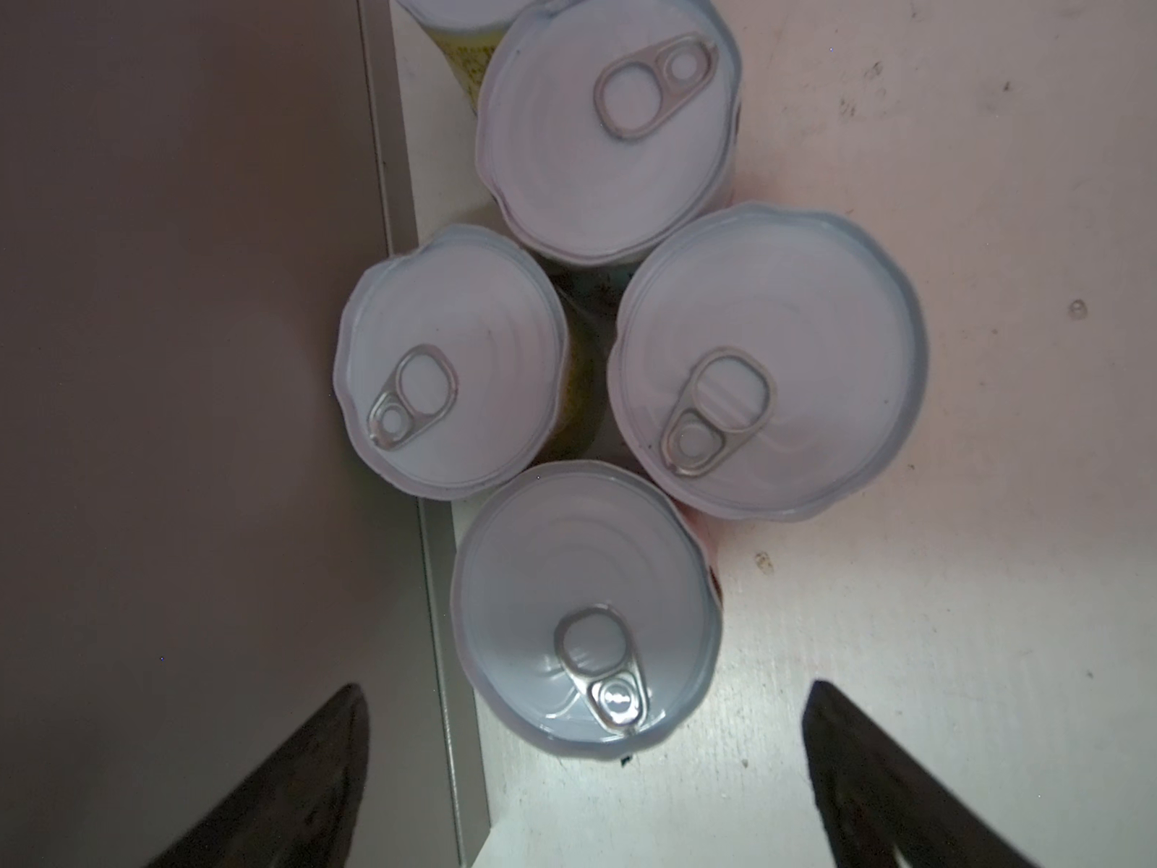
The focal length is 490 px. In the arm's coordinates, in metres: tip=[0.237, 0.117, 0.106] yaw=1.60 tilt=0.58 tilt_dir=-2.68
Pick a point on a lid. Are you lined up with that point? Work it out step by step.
Lid: at (767, 369)
Spot straight below the gripper: (608, 643)
Error right in the image ≈ 0.041 m
Error up in the image ≈ 0.067 m
Image right, in the arm's axes = (cos(yaw), sin(yaw)) = (cos(1.60), sin(1.60)) = (-0.029, 1.000)
Image up, in the arm's axes = (-sin(yaw), cos(yaw)) = (-1.000, -0.029)
Move = error right × image right + error up × image up = 0.041 × (-0.029, 1.000) + 0.067 × (-1.000, -0.029) = (-0.068, 0.039) m
Goal = tip + move = (0.237, 0.117) + (-0.068, 0.039) = (0.169, 0.156) m
Distance to move = √((-0.068)² + 0.039²) = 0.078 m
Lined up (within 0.02 m)? 0.078 ≥ 0.02, so no
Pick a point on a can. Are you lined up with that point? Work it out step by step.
Can: at (608, 118)
Spot straight below the gripper: (608, 643)
Error right in the image ≈ 0.002 m
Error up in the image ≈ 0.132 m
Image right, in the arm's axes = (cos(yaw), sin(yaw)) = (cos(1.60), sin(1.60)) = (-0.029, 1.000)
Image up, in the arm's axes = (-sin(yaw), cos(yaw)) = (-1.000, -0.029)
Move = error right × image right + error up × image up = 0.002 × (-0.029, 1.000) + 0.132 × (-1.000, -0.029) = (-0.132, -0.002) m
Goal = tip + move = (0.237, 0.117) + (-0.132, -0.002) = (0.105, 0.115) m
Distance to move = √((-0.132)² + (-0.002)²) = 0.132 m
Lined up (within 0.02 m)? 0.132 ≥ 0.02, so no
